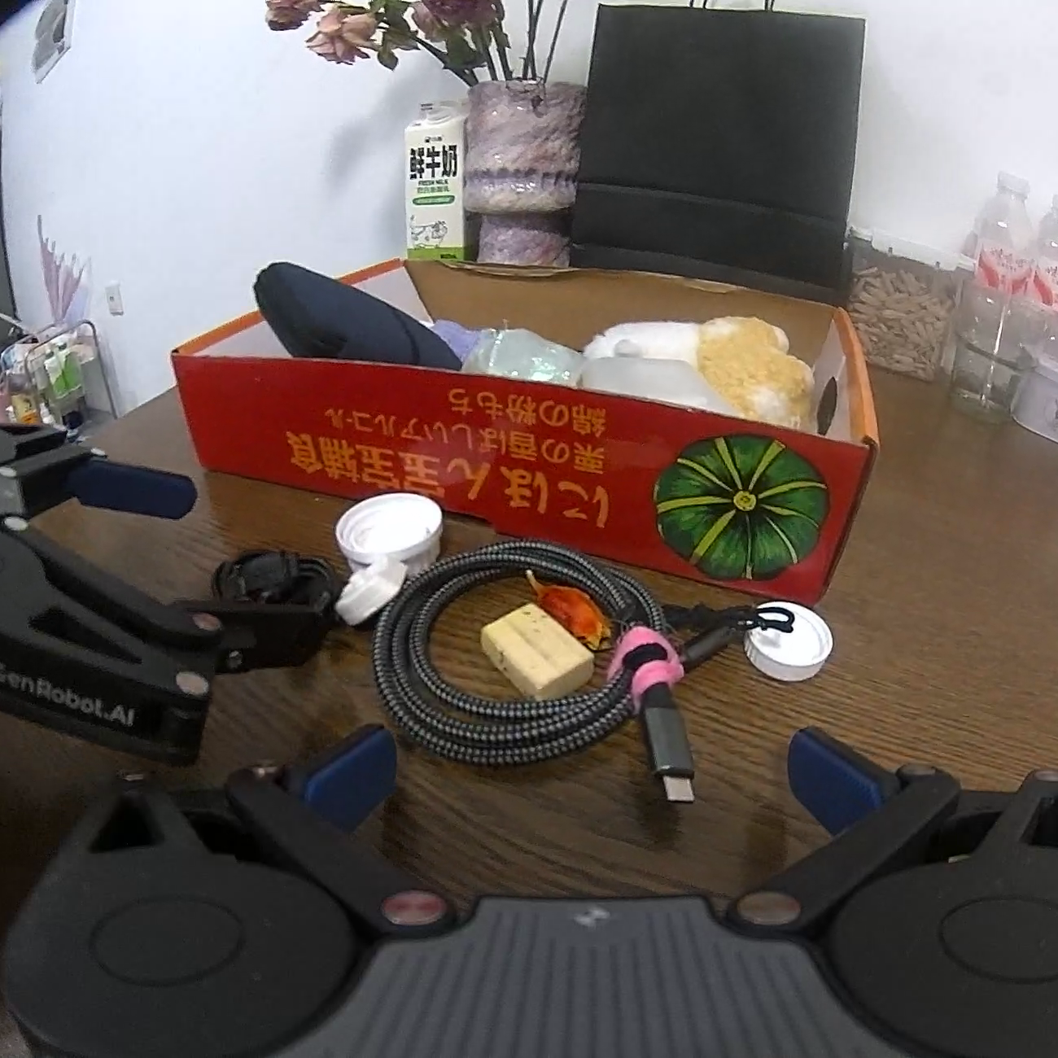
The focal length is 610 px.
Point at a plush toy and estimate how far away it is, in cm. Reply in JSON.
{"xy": [723, 359], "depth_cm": 29.5}
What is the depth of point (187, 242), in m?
0.861
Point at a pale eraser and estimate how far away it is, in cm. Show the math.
Pixel: (536, 652)
Edge pixels: (508, 679), (565, 629)
Size in the image = sqrt((565 - 508)**2 + (679 - 629)**2) = 76 px
Actual size ~ 2.4 cm
Depth = focal length * actual size / size in the image = 610 * 2.4 / 76 = 19.3 cm
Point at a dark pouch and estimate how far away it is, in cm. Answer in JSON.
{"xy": [341, 326], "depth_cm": 22.7}
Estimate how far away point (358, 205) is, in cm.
70.0
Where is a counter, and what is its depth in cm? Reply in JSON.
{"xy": [1000, 587], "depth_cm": 23.9}
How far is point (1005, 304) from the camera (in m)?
0.398
